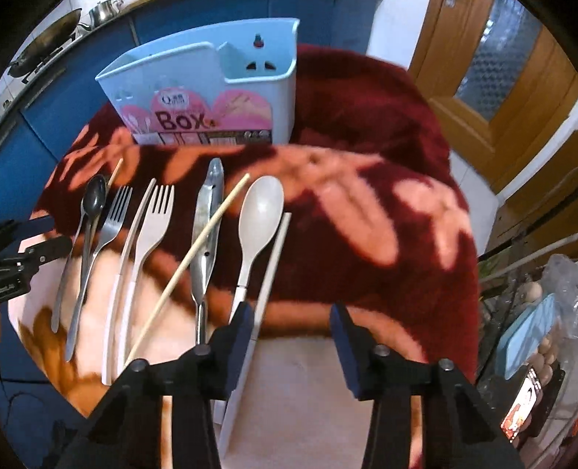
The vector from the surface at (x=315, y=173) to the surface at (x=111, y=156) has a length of 23.9 cm.
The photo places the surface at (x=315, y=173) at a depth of 17.3 cm.
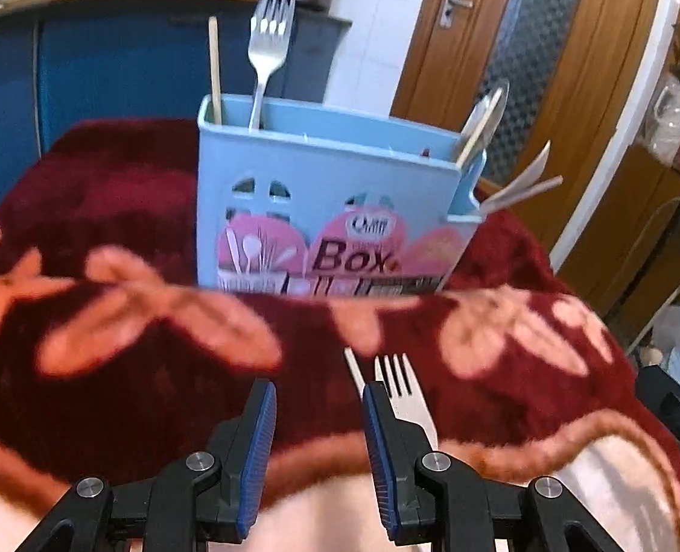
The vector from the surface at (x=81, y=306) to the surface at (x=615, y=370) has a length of 41.0 cm.
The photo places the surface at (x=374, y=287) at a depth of 25.6 cm.
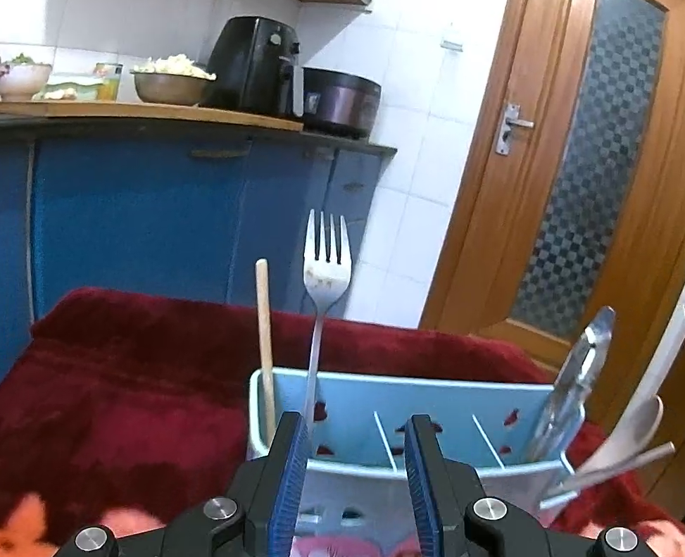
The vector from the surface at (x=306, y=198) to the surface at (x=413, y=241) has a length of 55.4 cm.
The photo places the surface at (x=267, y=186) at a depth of 94.3 cm.
